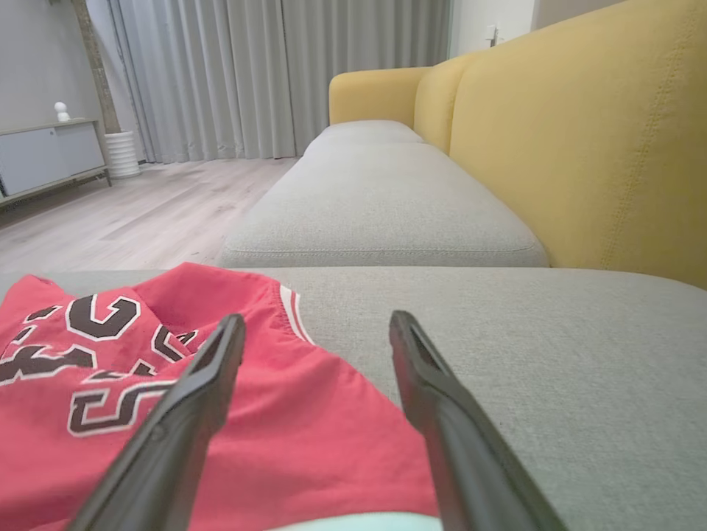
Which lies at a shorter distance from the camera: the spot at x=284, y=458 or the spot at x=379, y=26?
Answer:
Going with the spot at x=284, y=458.
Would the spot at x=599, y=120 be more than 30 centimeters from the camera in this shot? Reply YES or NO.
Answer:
YES
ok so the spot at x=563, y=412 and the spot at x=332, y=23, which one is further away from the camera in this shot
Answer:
the spot at x=332, y=23
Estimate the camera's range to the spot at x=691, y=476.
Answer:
Its depth is about 19.0 centimeters.
